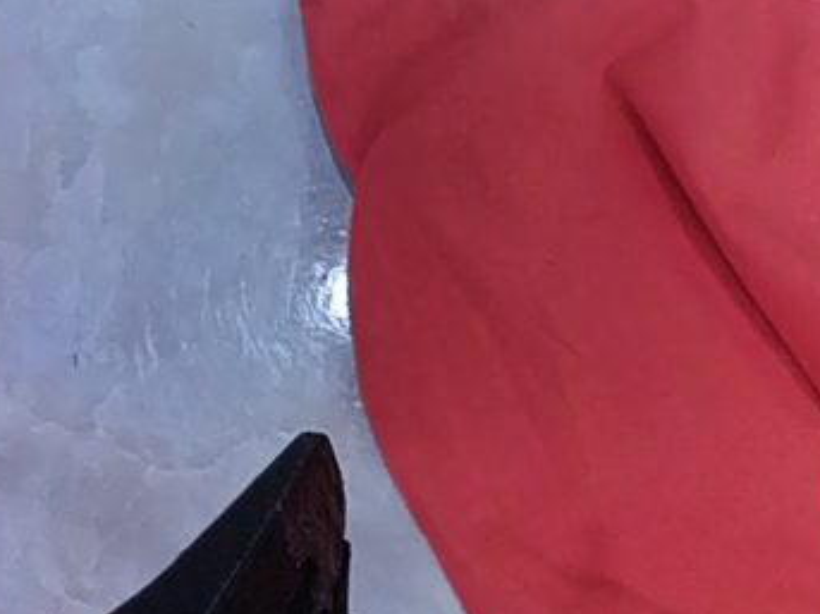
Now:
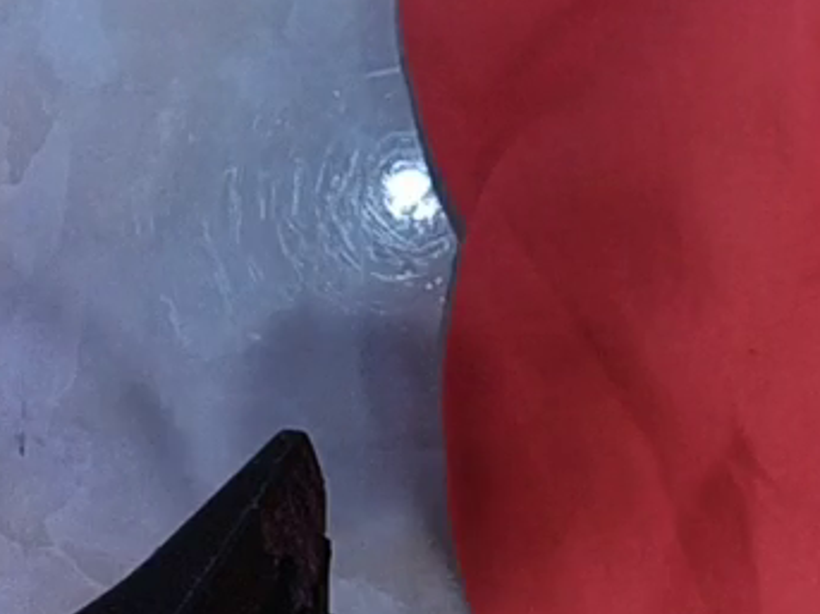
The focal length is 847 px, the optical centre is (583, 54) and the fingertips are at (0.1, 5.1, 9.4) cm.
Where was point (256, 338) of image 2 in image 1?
[229, 275]
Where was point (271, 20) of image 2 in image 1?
[229, 75]
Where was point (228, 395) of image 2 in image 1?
[213, 312]
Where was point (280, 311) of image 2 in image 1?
[244, 256]
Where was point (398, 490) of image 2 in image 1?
[324, 363]
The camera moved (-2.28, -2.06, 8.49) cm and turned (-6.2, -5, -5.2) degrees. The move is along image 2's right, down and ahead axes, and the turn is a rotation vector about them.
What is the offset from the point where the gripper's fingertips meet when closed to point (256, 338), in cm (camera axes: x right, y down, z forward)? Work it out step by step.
Same point in image 1: (229, 275)
Lens distortion: significant, but it mostly cancels in the depth
Corrected for the turn = (229, 275) rotated by (6.2, 5, 5.2) degrees = (306, 146)
Disparity in y = 146 - 338 = -192 px
Pixels from centre = 146 - 54 = 92 px
Depth = (focal length · move down - pixels from centre · move ahead) / disparity = (847 · (-2.06) - 92 · 8.49) / (-192) = (-1744.82 - 781.08) / (-192) = -2525.9 / (-192) = 13.2 cm
Right of the camera ≈ -5.5 cm
Down from the camera ≈ 4.8 cm
Offset = (right, down, depth) - fingertips = (-5.5, 4.8, 13.2) - (0.1, 5.1, 9.4) = (-5.6, -0.3, 3.8) cm
Would the fingertips close on that exact spot? no
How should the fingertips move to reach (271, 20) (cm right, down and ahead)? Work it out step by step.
Same point in image 1: (229, 75)
Lens distortion: significant, but it mostly cancels in the depth
Corrected for the turn = (229, 75) rotated by (6.2, 5, 5.2) degrees = (315, -44)
Disparity in y = -44 - 20 = -64 px
Pixels from centre = -44 - 54 = -98 px
Depth = (focal length · move down - pixels from centre · move ahead) / disparity = (847 · (-2.06) - (-98) · 8.49) / (-64) = (-1744.82 - (-832.02)) / (-64) = -912.8 / (-64) = 14.3 cm
Right of the camera ≈ -5.5 cm
Down from the camera ≈ -0.6 cm
Offset = (right, down, depth) - fingertips = (-5.5, -0.6, 14.3) - (0.1, 5.1, 9.4) = (-5.6, -5.7, 4.9) cm
Would the fingertips close on that exact spot? no
